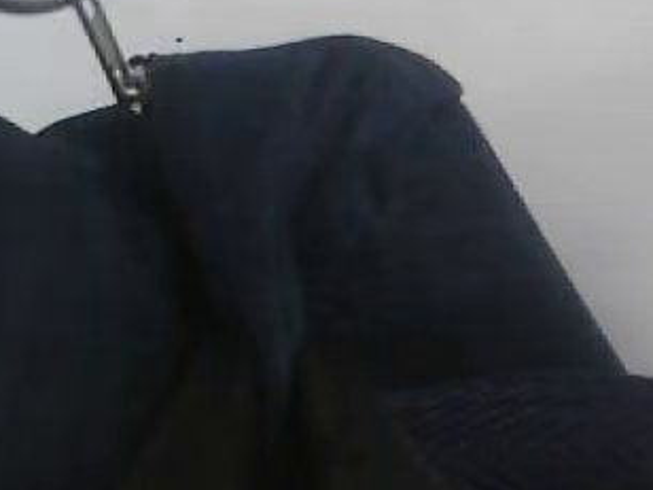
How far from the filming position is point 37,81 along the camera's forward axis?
34.2cm

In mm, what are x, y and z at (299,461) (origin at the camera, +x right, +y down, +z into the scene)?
(-2, 19, 95)

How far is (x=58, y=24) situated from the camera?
34.8 cm

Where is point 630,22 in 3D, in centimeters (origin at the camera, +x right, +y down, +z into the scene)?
(8.4, -6.2, 29.0)

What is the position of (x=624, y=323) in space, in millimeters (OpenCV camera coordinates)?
(73, 19, 267)

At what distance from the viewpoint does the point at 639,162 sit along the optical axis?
278 millimetres

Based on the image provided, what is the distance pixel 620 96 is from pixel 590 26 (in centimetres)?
2.3

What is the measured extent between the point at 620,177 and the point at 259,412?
0.652 ft

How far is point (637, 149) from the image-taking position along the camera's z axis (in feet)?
0.915

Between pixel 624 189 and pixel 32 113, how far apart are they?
187 millimetres

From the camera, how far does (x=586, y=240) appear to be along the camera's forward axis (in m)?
0.275

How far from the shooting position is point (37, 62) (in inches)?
13.59

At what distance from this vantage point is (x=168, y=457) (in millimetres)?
92

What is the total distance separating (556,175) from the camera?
0.928 feet

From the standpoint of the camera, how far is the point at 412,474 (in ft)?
0.298
